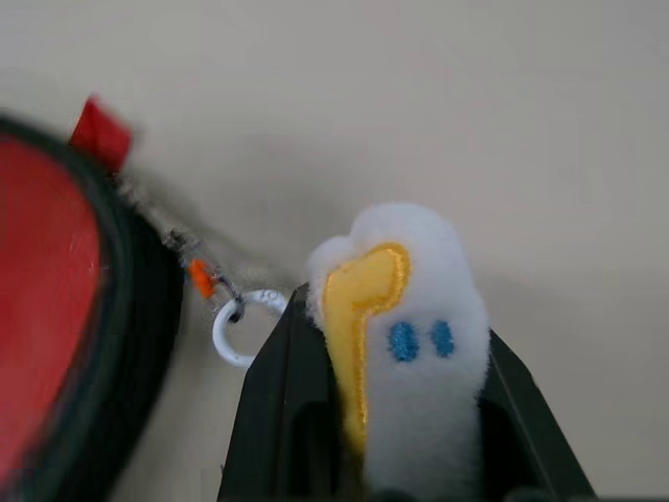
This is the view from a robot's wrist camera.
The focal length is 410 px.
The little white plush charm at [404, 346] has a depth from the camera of 0.062 metres.
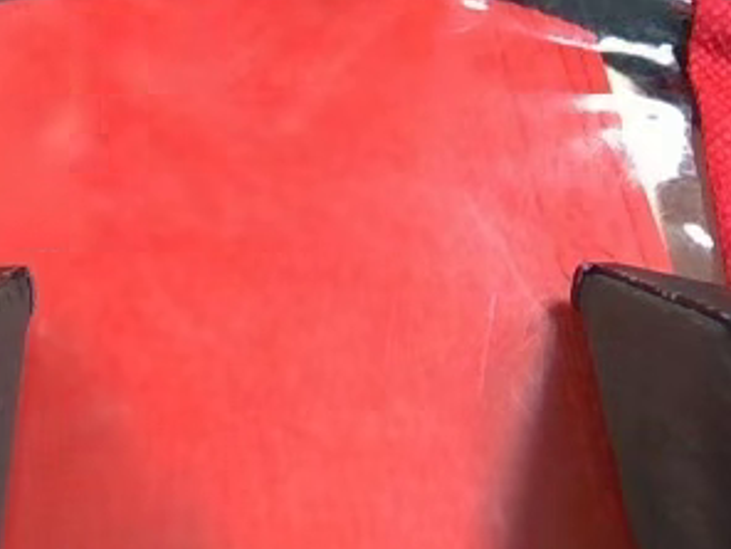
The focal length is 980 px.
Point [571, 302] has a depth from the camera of 0.113 metres.
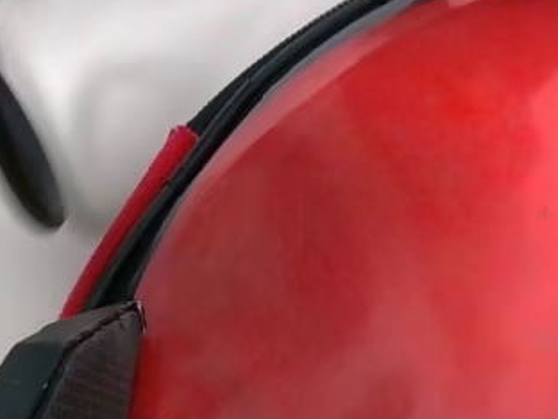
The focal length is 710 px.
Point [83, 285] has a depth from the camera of 0.105 metres.
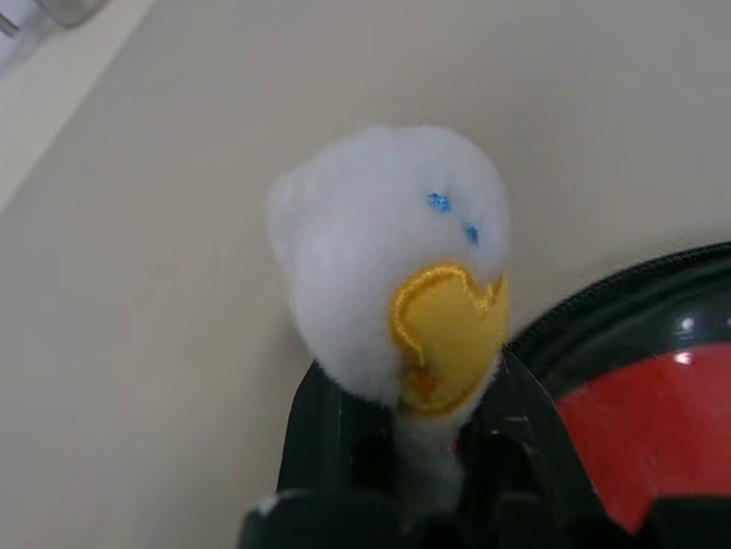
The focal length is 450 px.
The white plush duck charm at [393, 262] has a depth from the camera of 0.061 metres.
